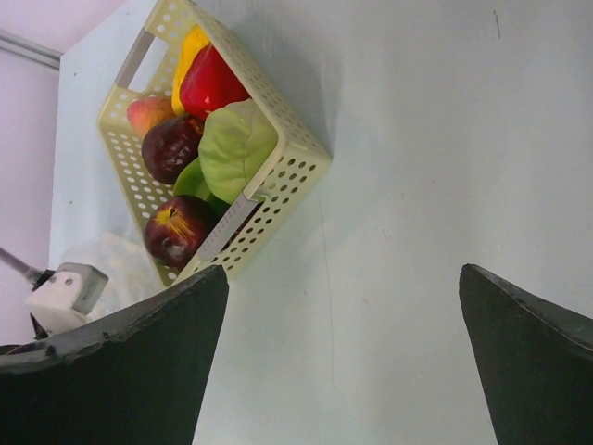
### Ranking the objects by how close they appear to the image's bottom edge, closest first, does the dark red apple @ (x=181, y=222) rank above the red pepper @ (x=211, y=87)?
(A) yes
(B) no
(A)

### Which side of centre would the dark red apple @ (x=181, y=222) appear on in a copy of this photo wrongly mirrored left-to-right once, left or right?
(A) right
(B) left
(A)

